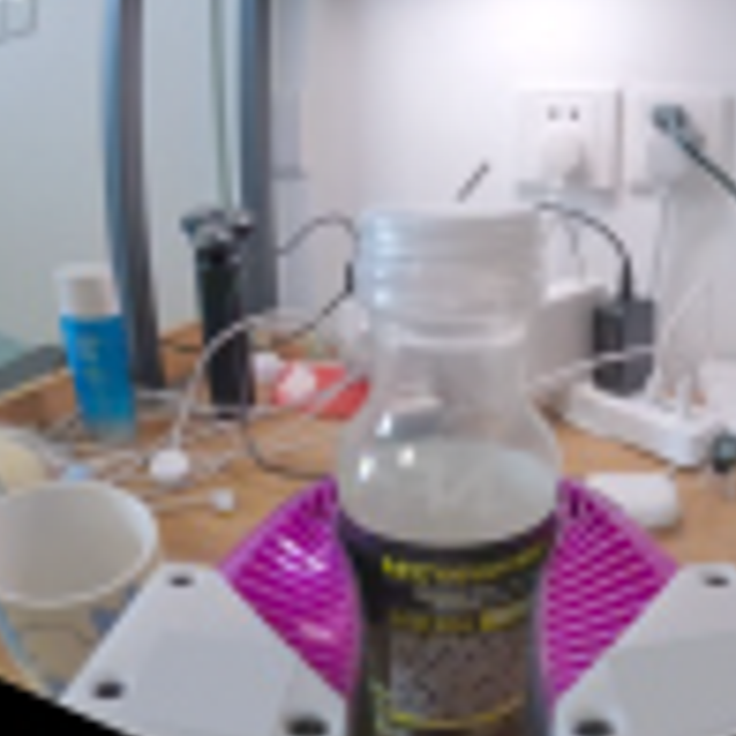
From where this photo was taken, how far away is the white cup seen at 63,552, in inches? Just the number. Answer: 10.3
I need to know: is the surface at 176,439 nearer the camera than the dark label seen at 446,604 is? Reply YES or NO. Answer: NO
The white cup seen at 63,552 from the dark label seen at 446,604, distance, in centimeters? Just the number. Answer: 21.2
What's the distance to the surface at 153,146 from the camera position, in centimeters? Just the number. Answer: 71.9
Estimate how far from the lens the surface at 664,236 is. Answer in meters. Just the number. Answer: 0.486
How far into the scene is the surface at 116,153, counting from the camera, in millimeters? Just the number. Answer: 445
